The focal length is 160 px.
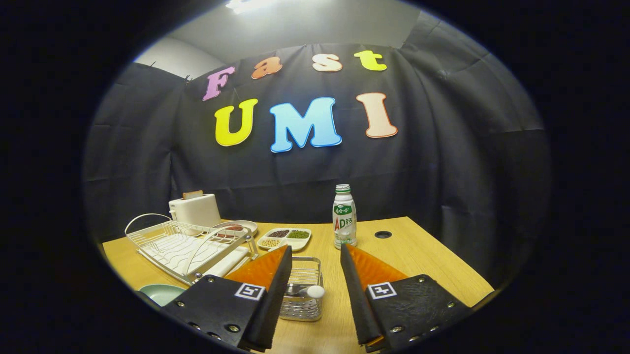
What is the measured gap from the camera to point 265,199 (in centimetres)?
77.4

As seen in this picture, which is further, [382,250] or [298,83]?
[298,83]

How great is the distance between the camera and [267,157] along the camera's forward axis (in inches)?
30.15

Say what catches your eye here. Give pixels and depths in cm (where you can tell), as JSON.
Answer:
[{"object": "white toaster", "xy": [195, 209], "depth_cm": 47.8}, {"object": "pale green plate", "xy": [159, 293]}, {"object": "small dish", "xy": [236, 228]}, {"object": "small wire basket", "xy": [302, 290]}, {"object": "white wire dish rack", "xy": [189, 245]}, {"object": "wooden table", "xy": [433, 265], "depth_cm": 24.1}]

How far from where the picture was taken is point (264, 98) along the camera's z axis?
29.73 inches

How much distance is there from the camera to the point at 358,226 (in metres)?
0.569

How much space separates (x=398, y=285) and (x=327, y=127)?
76.4 centimetres

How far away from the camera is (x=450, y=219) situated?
0.554 m

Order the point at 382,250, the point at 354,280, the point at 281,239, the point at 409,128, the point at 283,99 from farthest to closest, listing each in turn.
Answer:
the point at 283,99, the point at 409,128, the point at 281,239, the point at 382,250, the point at 354,280

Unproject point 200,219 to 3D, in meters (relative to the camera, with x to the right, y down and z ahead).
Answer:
(-0.470, 0.160, 0.494)

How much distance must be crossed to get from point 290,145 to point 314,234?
19.08 inches

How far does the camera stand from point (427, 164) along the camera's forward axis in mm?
663

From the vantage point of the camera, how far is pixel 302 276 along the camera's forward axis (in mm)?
284

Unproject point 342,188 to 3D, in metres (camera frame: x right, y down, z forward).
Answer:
(0.055, 0.013, 0.387)

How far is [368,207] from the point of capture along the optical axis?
28.58 inches

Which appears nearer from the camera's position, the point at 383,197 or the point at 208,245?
the point at 208,245

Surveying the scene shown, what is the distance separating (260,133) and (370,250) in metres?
0.772

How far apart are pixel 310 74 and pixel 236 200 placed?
924 mm
